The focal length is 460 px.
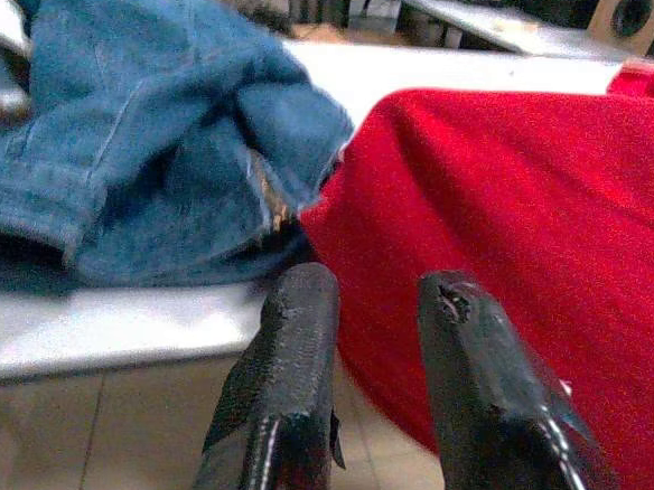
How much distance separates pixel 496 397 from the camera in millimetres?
59

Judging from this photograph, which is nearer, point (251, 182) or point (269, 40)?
point (251, 182)

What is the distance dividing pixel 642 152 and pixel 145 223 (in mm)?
236

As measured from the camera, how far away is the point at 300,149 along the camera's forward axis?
317 mm

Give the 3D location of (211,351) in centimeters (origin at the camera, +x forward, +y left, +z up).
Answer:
(23.4, 5.9, -5.5)

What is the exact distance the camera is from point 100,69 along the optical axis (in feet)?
0.934

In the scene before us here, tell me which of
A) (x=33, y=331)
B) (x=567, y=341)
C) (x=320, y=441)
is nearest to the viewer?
(x=320, y=441)

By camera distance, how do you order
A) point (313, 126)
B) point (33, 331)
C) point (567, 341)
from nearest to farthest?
point (567, 341) → point (33, 331) → point (313, 126)

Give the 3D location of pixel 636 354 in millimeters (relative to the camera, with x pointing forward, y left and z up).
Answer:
(132, -92, -32)

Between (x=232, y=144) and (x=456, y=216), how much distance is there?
6.57 inches

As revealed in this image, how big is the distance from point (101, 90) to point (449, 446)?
10.65 inches

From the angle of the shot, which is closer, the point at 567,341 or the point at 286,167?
the point at 567,341

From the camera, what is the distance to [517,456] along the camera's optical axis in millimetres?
56

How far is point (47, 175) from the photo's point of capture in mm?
201

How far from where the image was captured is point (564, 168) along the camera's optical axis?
0.147 m

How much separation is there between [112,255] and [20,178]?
63 millimetres

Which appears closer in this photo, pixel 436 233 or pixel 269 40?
pixel 436 233

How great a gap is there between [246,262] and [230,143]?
0.243ft

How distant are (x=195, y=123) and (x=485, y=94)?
0.195 m

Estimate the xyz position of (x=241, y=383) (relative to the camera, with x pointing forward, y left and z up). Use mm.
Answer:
(64, 12, -19)

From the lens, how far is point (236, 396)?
0.062 m

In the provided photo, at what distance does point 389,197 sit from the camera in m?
0.161

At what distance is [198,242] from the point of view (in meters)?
0.255
